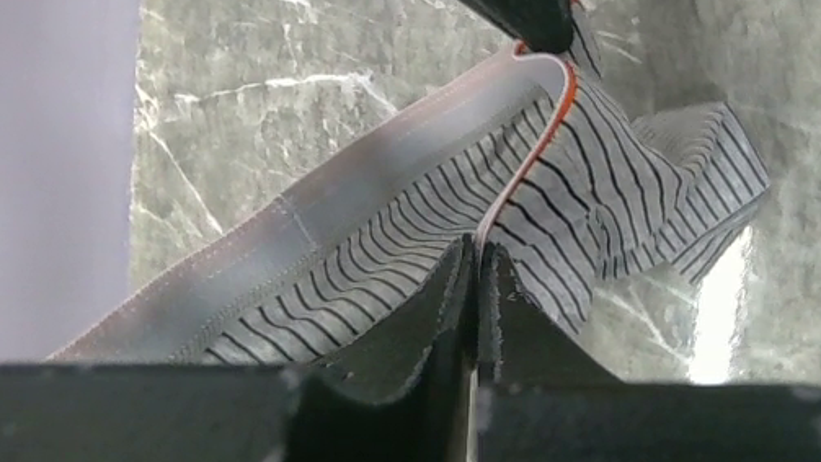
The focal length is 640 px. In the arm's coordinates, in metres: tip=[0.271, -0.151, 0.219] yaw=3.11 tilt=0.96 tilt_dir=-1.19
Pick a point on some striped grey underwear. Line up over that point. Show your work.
Striped grey underwear: pixel (479, 136)
Spot straight below the gripper: (558, 240)
Gap right in the image ~ -0.051 m
Gap up in the image ~ 0.032 m
Image right, in the arm's axes = (cos(yaw), sin(yaw)) = (cos(3.11), sin(3.11)) = (-1.000, 0.032)
Image up, in the arm's axes = (-sin(yaw), cos(yaw)) = (-0.032, -1.000)
Move = gap right * image right + gap up * image up = -0.051 * (-1.000, 0.032) + 0.032 * (-0.032, -1.000) = (0.050, -0.034) m
New position = tip + move = (0.271, -0.151) + (0.050, -0.034) = (0.321, -0.185) m
Distance to move = sqrt(0.050**2 + (-0.034)**2) = 0.060 m
Lined up already (within 0.02 m)? 0.060 >= 0.02, so no
